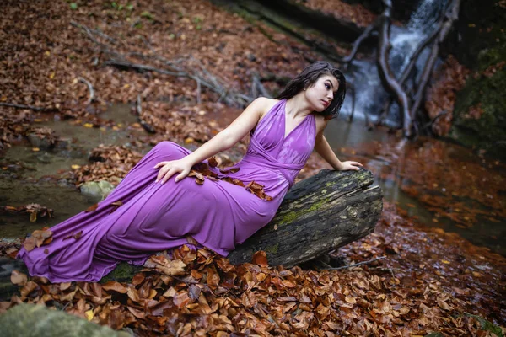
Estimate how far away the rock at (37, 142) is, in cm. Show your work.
Endpoints: (26, 137), (51, 144)
Real size ≈ 38.9 cm
Size in the image = √((51 − 26)² + (144 − 137)²) = 26 px
Focal length ≈ 340 px
Distance = focal length × real size ÷ size in the image = 340 × 38.9 ÷ 26 = 508.7 cm
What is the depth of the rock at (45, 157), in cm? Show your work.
Endpoints: (37, 158), (51, 158)
Real size ≈ 21.0 cm
Size in the image = 51 − 37 = 14 px
Distance = focal length × real size ÷ size in the image = 340 × 21.0 ÷ 14 = 510.0 cm
